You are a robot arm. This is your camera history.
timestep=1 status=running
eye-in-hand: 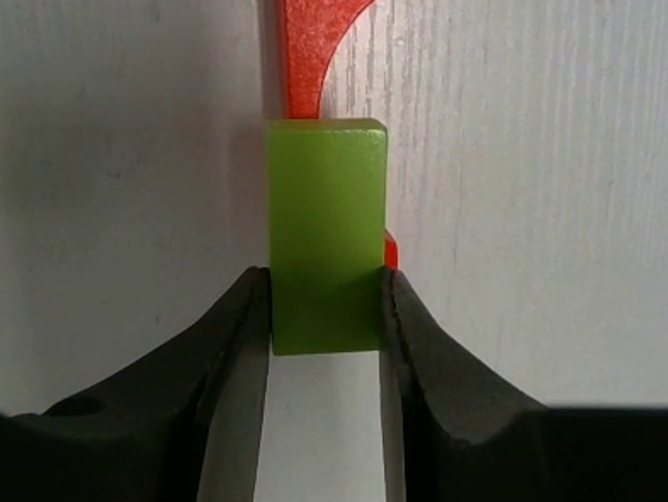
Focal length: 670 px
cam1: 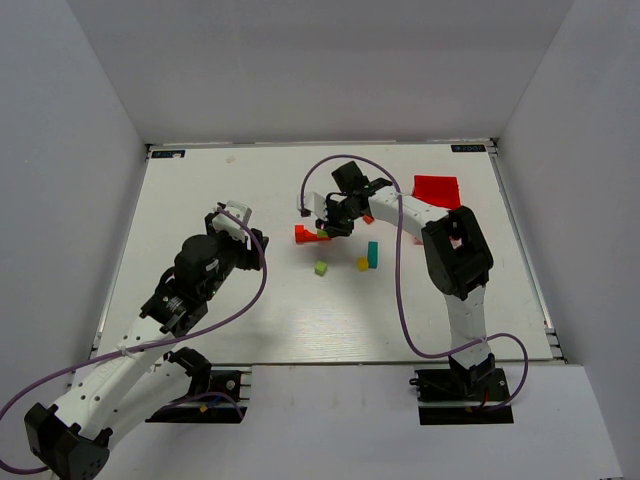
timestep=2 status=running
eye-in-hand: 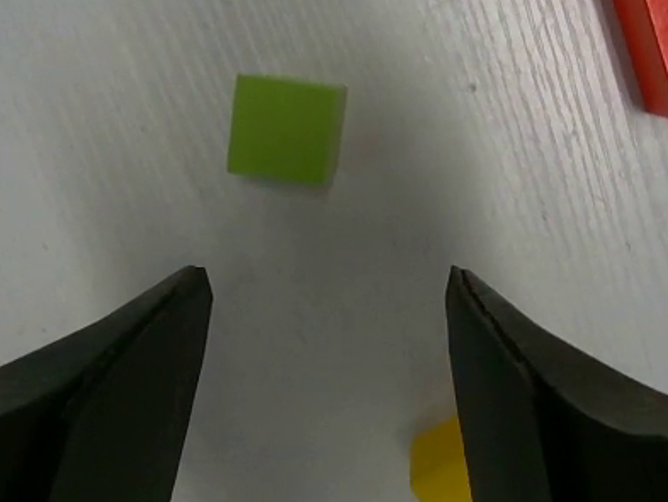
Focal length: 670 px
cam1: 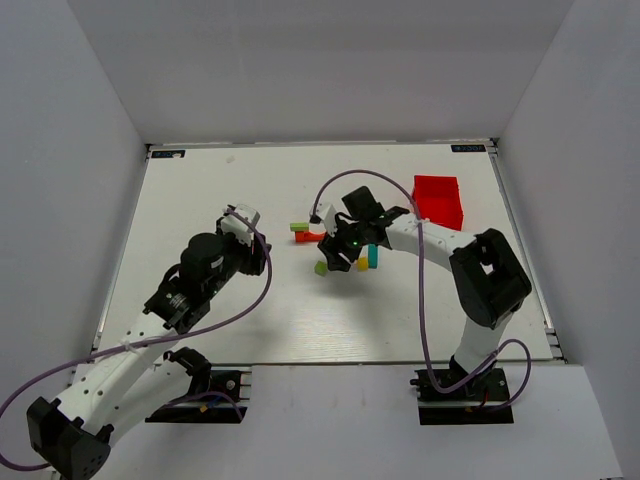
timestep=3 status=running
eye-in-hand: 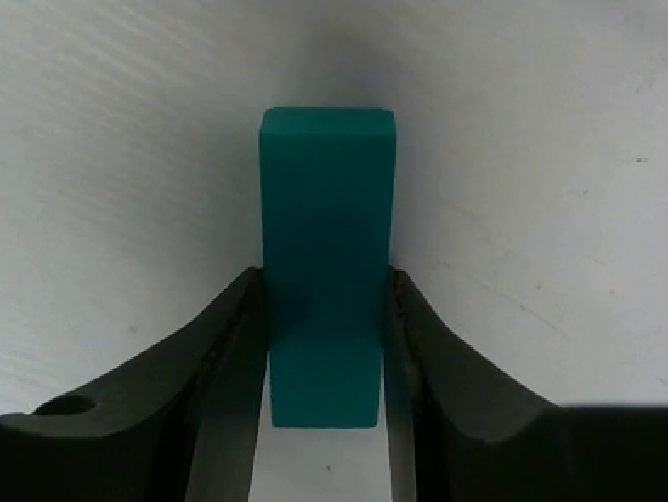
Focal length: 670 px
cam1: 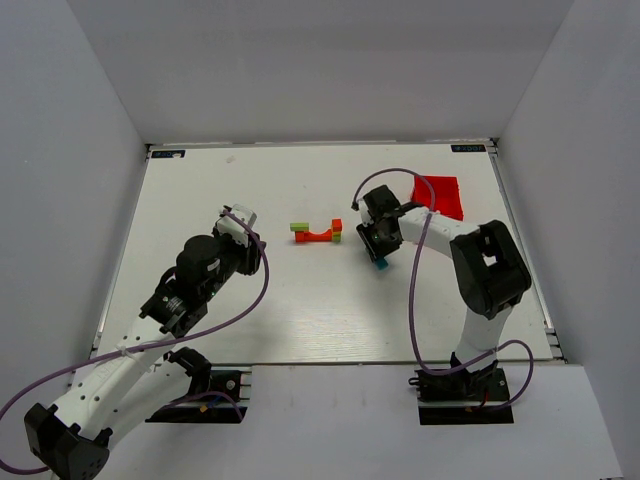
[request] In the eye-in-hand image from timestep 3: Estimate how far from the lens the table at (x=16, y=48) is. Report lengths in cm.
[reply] 12.5
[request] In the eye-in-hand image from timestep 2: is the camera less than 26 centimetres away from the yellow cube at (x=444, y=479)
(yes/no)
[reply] yes
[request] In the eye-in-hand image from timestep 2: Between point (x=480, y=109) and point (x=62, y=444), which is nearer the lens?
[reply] point (x=62, y=444)
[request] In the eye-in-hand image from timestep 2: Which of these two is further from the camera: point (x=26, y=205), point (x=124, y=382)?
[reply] point (x=26, y=205)
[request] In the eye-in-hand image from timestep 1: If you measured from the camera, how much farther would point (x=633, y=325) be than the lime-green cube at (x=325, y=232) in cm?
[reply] 6.6
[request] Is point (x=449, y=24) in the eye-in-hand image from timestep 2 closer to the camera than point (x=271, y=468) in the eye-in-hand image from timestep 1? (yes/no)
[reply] yes
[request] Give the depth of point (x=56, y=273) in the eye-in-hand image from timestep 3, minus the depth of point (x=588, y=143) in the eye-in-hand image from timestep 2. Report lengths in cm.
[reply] -2.4
